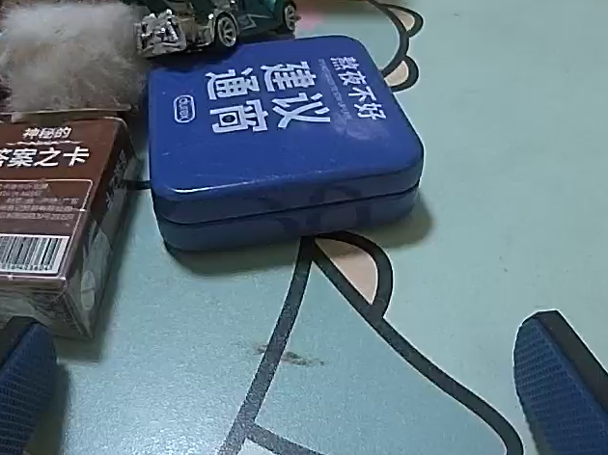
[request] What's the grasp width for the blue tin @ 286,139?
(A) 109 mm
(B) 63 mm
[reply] B
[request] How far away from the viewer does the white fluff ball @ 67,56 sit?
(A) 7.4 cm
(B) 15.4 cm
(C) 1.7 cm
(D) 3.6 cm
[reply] B
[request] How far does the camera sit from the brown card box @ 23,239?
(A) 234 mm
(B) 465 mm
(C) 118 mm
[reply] C
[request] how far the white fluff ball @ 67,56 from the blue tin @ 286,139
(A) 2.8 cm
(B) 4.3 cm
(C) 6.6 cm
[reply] C
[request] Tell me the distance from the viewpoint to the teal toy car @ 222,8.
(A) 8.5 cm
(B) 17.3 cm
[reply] B
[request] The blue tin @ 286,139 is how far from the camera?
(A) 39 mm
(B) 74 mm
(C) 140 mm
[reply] C
